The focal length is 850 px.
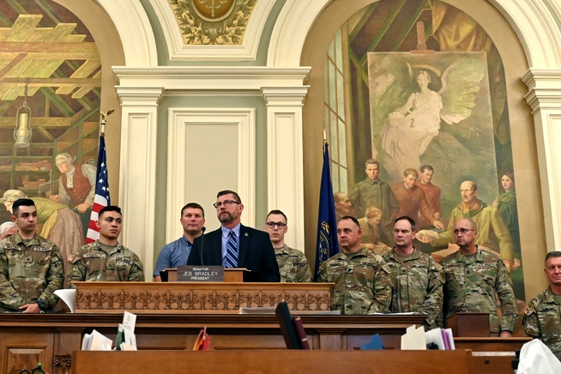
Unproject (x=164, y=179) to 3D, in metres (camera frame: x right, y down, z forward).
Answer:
(-1.12, -0.07, 8.09)

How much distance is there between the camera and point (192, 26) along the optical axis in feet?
28.0

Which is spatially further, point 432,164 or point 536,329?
point 432,164

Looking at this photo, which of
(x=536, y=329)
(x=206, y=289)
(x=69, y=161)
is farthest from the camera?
(x=69, y=161)

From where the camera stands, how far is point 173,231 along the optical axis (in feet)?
25.8

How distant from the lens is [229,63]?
843 cm

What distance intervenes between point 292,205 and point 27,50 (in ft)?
10.3

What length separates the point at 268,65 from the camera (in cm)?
835

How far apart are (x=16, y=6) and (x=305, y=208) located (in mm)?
3641

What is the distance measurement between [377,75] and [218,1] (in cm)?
178

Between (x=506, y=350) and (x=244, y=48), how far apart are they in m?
4.03

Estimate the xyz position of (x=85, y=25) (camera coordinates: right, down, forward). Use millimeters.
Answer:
(-1996, -1656, 8565)

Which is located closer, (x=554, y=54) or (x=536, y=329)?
(x=536, y=329)

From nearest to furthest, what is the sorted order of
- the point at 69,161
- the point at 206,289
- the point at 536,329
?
the point at 206,289 → the point at 536,329 → the point at 69,161

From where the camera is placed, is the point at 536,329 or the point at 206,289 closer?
the point at 206,289

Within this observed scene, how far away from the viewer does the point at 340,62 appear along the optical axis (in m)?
8.63

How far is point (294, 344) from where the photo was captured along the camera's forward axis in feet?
9.99

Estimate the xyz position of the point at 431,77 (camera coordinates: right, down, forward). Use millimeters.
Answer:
(1517, -1099, 8624)

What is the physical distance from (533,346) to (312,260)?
15.3ft

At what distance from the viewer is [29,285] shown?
663cm

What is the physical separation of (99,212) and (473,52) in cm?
412

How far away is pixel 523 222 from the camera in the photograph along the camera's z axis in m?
8.21

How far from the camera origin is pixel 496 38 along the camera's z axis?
28.9 feet
